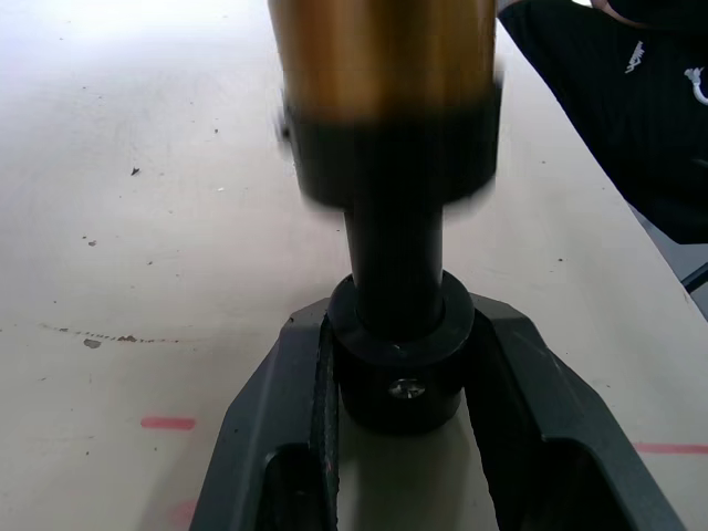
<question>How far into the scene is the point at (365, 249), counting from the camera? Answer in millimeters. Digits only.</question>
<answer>67</answer>
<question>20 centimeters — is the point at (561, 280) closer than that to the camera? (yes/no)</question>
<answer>Yes.</answer>
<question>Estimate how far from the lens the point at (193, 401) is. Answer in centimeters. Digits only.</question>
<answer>9.9</answer>
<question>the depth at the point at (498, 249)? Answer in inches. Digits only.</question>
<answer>5.5</answer>
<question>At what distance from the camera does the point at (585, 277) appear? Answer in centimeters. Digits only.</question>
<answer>13.1</answer>
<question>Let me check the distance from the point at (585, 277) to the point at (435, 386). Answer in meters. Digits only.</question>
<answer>0.081</answer>
